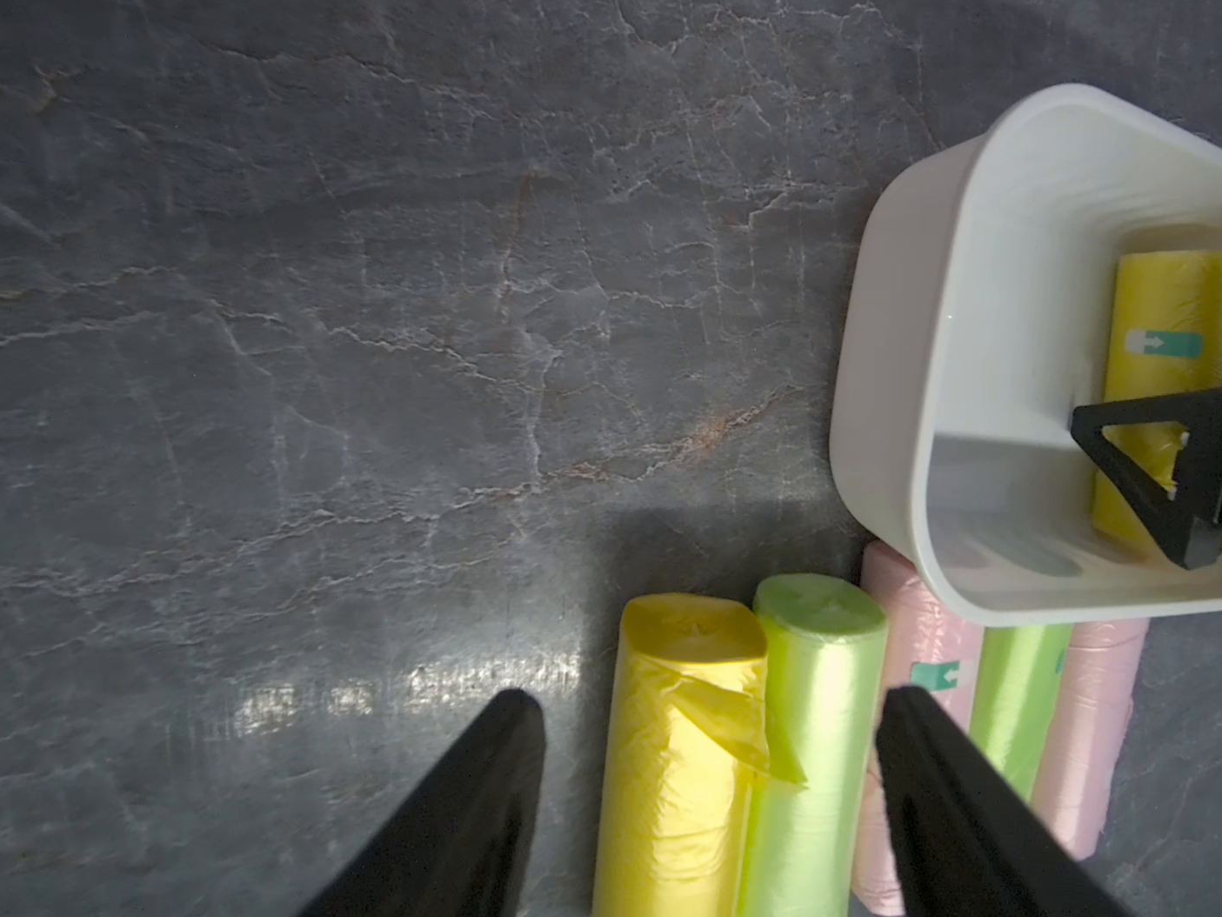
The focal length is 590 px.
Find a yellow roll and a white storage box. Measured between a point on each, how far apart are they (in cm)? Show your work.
Yellow roll: at (685, 730), depth ≈ 18.0 cm
White storage box: at (1004, 226), depth ≈ 25.8 cm
Gap across the image ≈ 21.5 cm
Depth gap = 25.8 - 18.0 = 7.8 cm
Straight-line distance = √(gap across the image² + depth gap²) = √(21.5² + 7.8²) = 22.9 cm
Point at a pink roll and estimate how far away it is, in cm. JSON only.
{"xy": [934, 643], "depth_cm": 22.1}
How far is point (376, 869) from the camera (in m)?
0.06
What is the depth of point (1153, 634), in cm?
35.1
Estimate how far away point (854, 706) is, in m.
0.20
